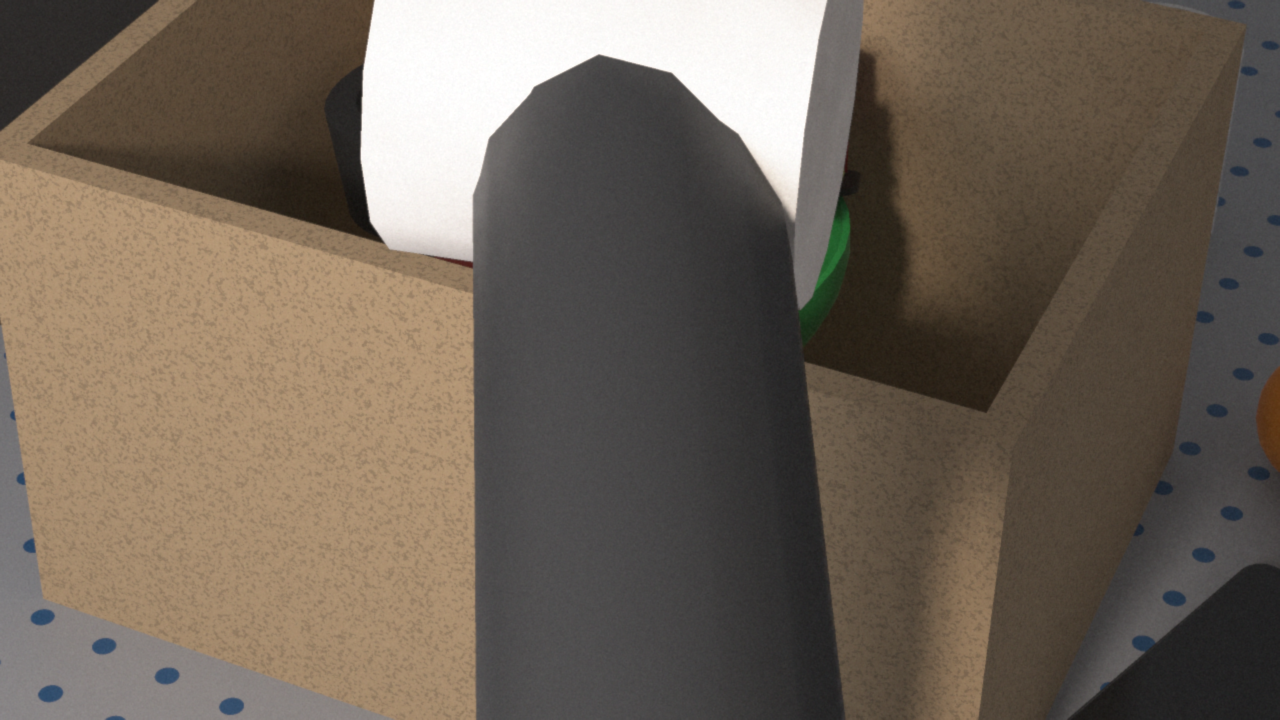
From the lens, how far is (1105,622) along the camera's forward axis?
1139 mm

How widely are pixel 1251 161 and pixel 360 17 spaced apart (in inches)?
19.10

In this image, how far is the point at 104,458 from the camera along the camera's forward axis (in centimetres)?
107.3

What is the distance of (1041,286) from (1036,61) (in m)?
0.111

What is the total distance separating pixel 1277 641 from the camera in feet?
3.673

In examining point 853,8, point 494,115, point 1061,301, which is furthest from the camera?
point 1061,301

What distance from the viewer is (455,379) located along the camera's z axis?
3.174 feet

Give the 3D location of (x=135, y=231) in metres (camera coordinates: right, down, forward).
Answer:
(-0.183, -0.047, 0.994)

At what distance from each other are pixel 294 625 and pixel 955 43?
36.4 centimetres

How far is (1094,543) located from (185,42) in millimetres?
415

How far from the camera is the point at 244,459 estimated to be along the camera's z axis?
3.406 feet

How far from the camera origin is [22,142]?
1.013 m

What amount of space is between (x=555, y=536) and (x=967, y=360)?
2.417ft

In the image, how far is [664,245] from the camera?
0.561 meters

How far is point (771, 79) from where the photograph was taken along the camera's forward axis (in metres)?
0.593

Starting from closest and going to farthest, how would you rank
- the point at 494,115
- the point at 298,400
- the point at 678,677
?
the point at 678,677 → the point at 494,115 → the point at 298,400

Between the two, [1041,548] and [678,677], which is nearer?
[678,677]

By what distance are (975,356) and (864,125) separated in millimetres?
122

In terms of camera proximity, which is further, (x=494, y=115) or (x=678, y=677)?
(x=494, y=115)

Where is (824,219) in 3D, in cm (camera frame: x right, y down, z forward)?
(4.4, -3.4, 65.5)

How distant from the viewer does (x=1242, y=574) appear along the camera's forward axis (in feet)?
3.780

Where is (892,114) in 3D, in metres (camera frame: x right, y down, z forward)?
(0.109, -0.106, 1.178)

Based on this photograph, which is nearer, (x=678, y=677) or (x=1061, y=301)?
(x=678, y=677)
